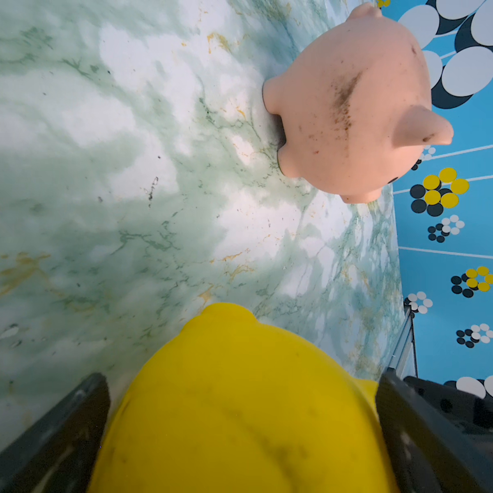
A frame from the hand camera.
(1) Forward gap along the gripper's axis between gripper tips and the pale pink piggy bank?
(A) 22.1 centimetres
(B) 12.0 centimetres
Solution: (B)
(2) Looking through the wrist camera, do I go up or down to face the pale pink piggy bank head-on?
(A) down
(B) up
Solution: (B)
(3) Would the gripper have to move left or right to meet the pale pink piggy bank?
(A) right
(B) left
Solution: (A)
